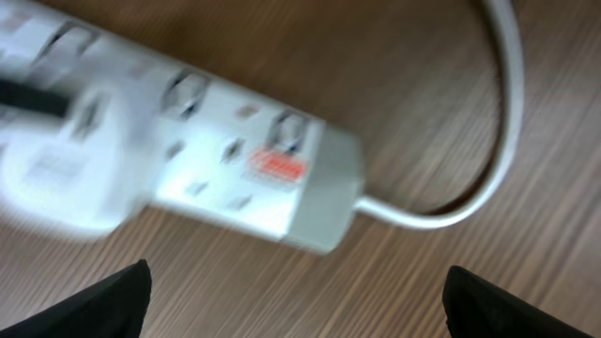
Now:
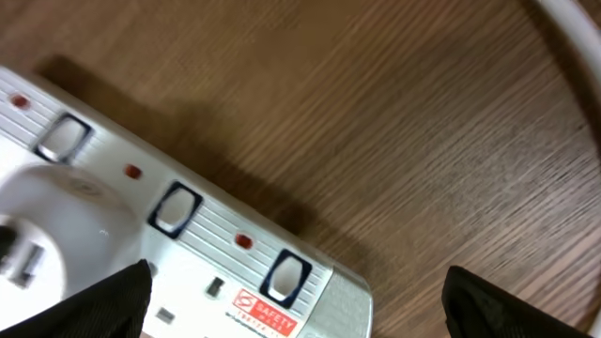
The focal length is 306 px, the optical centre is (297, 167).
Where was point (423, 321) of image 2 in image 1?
[397, 168]
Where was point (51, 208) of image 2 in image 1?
[98, 70]
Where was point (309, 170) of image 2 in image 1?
[286, 60]
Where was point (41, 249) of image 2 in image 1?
[98, 102]
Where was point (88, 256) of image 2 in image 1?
[137, 110]
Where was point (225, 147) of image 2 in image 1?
[212, 52]
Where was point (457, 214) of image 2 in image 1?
[403, 77]
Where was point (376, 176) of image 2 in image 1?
[338, 58]
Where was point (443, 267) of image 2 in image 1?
[402, 121]
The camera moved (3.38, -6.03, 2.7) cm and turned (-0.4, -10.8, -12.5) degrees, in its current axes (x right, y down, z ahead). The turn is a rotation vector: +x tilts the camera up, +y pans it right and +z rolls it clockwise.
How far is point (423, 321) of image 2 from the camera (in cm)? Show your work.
In image 1: (397, 168)
Lens distortion: small
Corrected for the turn = (397, 168) rotated by (0.4, 10.8, 12.5) degrees = (463, 196)
Disparity in y = 196 - 321 = -125 px
Pixels from centre = 196 - 167 = 29 px
Depth = (focal length · move down - pixels from centre · move ahead) / disparity = (306 · (-6.03) - 29 · 2.7) / (-125) = (-1845.18 - 78.3) / (-125) = -1923.48 / (-125) = 15.4 cm
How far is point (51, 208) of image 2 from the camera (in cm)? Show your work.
In image 1: (98, 70)
Lens distortion: small
Corrected for the turn = (98, 70) rotated by (0.4, 10.8, 12.5) degrees = (194, 45)
Disparity in y = 45 - 208 = -163 px
Pixels from centre = 45 - 167 = -122 px
Depth = (focal length · move down - pixels from centre · move ahead) / disparity = (306 · (-6.03) - (-122) · 2.7) / (-163) = (-1845.18 - (-329.4)) / (-163) = -1515.78 / (-163) = 9.3 cm
